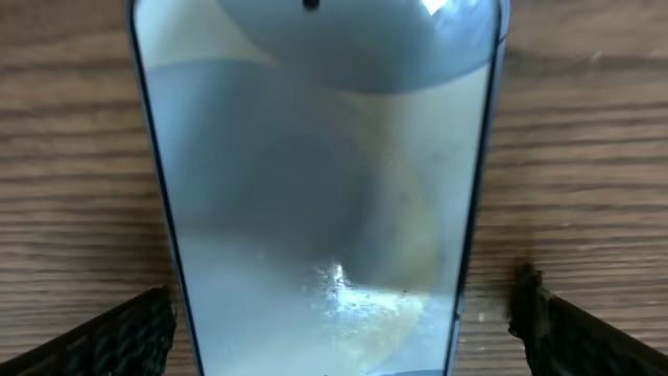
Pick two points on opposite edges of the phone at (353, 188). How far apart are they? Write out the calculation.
Real span ≈ 8.0 cm
Edges: (161, 188), (479, 188)
Apparent span = 479 − 161 = 318 px
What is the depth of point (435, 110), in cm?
7.7
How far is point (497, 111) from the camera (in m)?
0.081
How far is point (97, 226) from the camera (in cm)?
9.5
